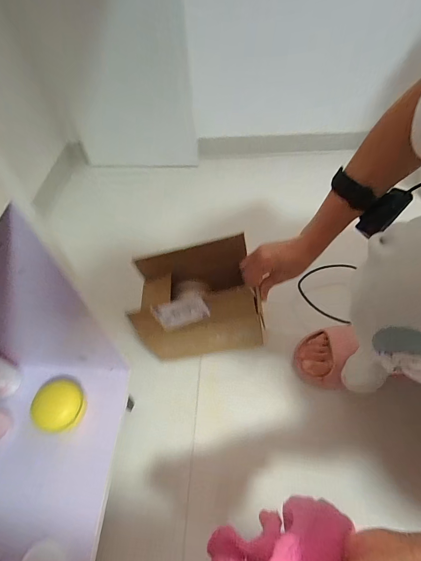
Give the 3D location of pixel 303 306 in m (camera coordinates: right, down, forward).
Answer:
(0.196, 0.061, 0.627)

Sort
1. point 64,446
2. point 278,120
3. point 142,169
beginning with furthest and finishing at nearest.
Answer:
point 142,169 → point 278,120 → point 64,446

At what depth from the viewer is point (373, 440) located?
0.426m

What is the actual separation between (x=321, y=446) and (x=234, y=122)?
2.942ft

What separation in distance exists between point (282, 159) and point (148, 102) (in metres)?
0.407

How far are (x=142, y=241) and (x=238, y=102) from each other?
0.518 m

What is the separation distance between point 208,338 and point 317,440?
0.795 feet

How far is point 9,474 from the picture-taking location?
13.43 inches

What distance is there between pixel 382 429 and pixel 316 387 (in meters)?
0.108

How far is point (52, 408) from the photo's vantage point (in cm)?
34.7

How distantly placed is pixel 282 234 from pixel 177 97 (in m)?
0.526

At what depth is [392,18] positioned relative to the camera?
2.091 feet

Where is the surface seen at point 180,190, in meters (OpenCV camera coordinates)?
(-0.100, -0.274, 0.992)

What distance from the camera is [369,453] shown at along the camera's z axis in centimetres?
42.0

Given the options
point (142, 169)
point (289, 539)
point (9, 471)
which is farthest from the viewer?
point (142, 169)

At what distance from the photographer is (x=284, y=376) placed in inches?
19.46

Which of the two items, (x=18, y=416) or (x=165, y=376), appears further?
(x=165, y=376)

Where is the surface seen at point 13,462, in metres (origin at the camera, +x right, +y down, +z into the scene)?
(-0.265, 0.246, 0.351)

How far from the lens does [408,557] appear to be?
0.621ft

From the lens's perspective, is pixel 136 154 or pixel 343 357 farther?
pixel 136 154

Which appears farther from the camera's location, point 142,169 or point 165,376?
point 142,169

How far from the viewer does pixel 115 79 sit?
31.88 inches

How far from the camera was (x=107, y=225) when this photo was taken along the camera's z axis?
3.623 ft
